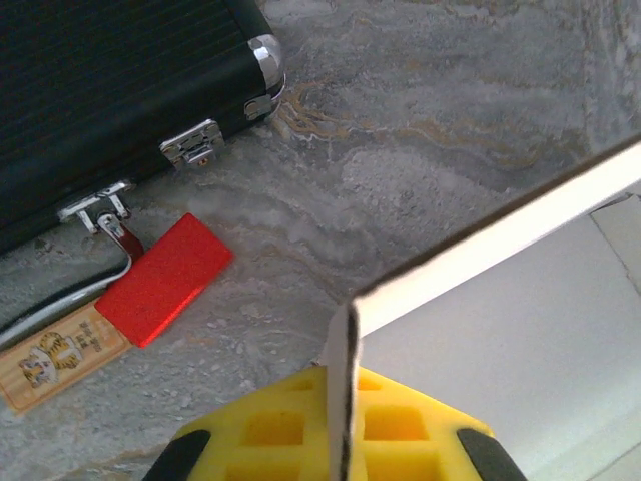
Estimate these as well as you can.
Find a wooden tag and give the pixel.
x=60, y=356
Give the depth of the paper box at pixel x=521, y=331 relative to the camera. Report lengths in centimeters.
The camera is 23.3 centimetres from the paper box at pixel x=521, y=331.
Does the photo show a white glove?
Nope
